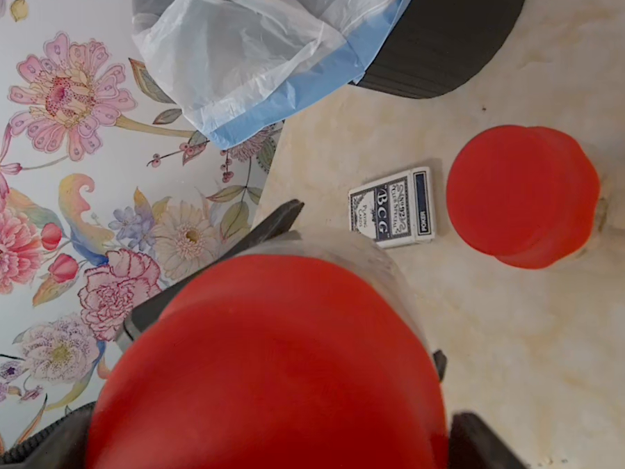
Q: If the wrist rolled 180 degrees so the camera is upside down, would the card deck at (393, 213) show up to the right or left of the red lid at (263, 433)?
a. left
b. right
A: a
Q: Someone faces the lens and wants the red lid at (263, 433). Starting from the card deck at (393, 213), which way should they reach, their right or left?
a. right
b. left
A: a
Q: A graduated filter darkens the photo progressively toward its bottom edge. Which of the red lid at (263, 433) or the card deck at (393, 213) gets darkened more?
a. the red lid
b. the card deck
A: a
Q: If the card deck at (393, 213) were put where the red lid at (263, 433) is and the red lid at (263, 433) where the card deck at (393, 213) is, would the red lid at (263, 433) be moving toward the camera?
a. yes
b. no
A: b
